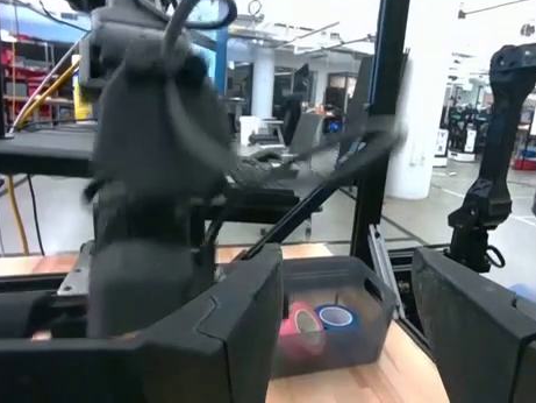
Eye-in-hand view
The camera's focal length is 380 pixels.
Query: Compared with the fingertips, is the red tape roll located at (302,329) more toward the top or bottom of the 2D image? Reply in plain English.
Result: The red tape roll located at (302,329) is nearer the bottom of the 2D image than the fingertips.
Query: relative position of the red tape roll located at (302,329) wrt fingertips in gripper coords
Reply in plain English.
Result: Expressed in the hand's own frame, the displacement to the red tape roll located at (302,329) is 2.6 centimetres left, 24.4 centimetres down and 27.0 centimetres forward.
